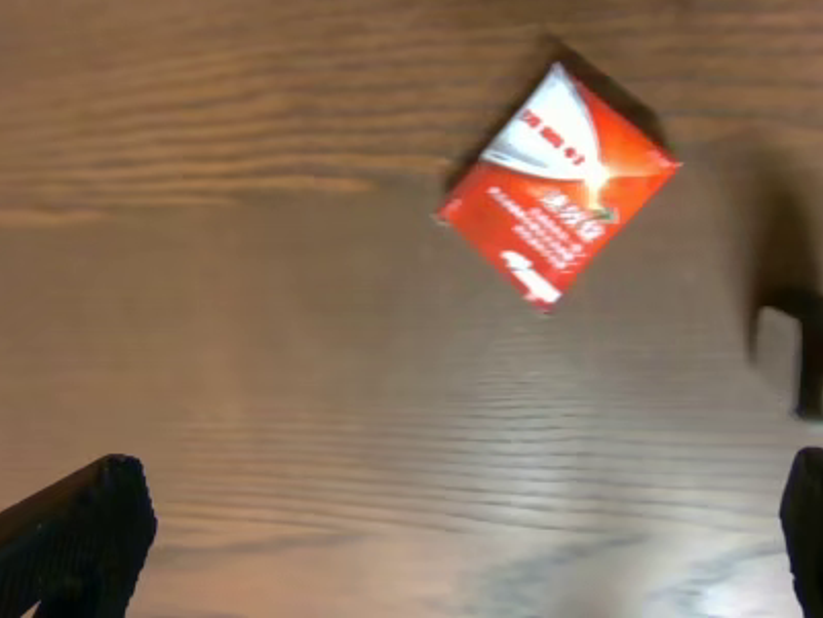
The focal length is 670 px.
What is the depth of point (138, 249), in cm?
37.0
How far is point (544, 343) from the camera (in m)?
0.330
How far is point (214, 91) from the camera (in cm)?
35.6
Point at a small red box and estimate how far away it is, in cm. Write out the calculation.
Location: (571, 169)
Edge pixels: (493, 263), (618, 113)
Size in the image = sqrt((618 - 493)^2 + (263 - 113)^2) = 195 px
True size: about 8.4 cm
Distance from the camera = focal length * true size / size in the image = 670 * 8.4 / 195 = 28.9 cm
